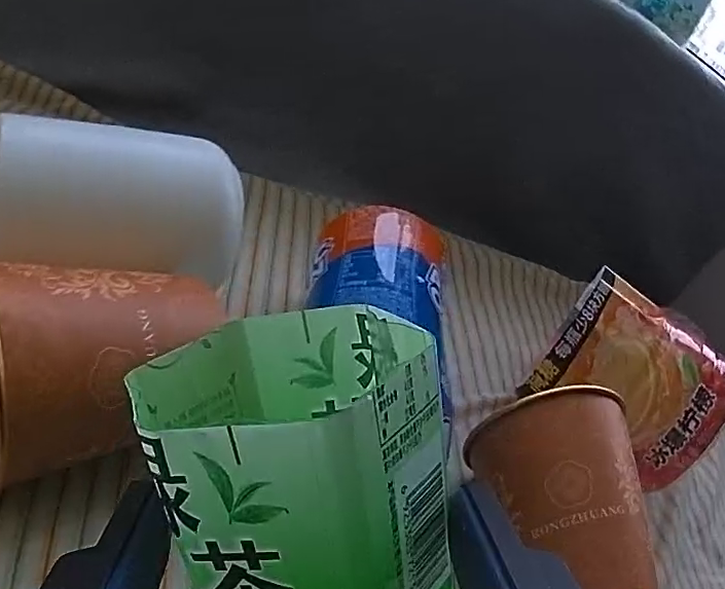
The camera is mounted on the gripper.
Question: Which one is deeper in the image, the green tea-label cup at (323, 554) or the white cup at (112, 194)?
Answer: The white cup

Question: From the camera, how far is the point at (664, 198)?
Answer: 47.6 cm

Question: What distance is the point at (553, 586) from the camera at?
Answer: 8.5 cm

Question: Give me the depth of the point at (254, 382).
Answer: 14.1 cm

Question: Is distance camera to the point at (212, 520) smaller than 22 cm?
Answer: Yes

